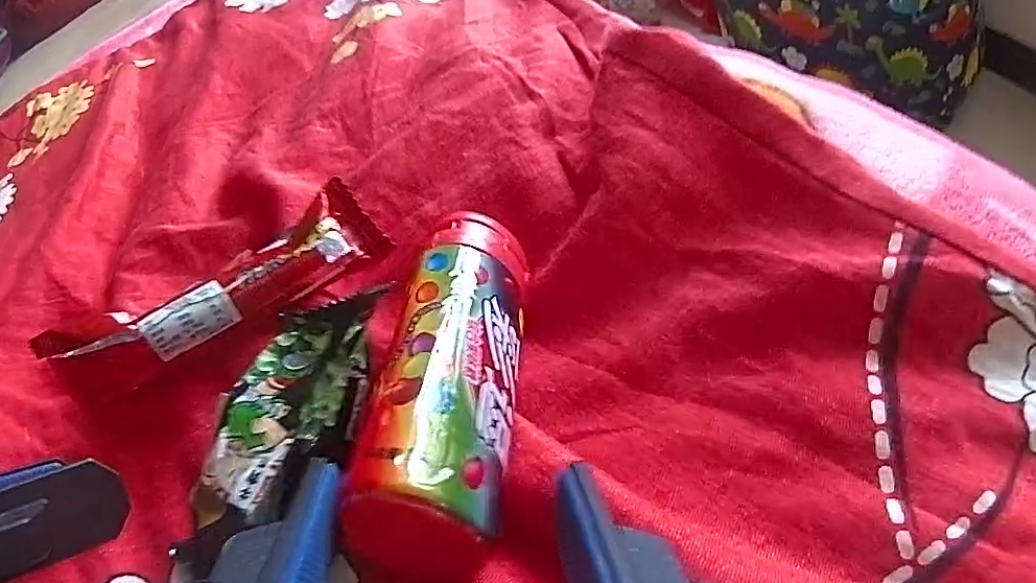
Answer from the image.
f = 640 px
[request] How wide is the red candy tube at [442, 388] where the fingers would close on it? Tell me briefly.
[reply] Probably around 3.0cm.
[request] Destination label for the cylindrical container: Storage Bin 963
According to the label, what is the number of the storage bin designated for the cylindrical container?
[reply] The cylindrical container is designated for storage bin 963.
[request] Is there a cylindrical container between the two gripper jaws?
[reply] Yes, a cylindrical container is between the two gripper jaws.
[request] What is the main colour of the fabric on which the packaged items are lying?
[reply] The fabric is mainly red.
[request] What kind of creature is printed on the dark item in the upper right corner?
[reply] Colourful dinosaurs
